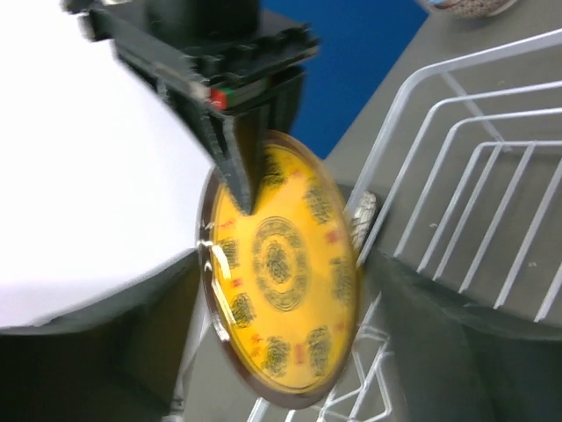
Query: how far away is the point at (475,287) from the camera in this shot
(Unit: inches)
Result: Looks like 11.8 inches.
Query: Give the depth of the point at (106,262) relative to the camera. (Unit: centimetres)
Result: Maybe 67.2 centimetres.
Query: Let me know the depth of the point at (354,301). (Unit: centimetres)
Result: 15.4 centimetres.
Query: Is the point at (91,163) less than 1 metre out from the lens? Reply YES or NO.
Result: YES
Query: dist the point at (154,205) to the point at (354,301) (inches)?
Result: About 23.1 inches apart.
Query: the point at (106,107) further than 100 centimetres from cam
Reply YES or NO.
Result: NO
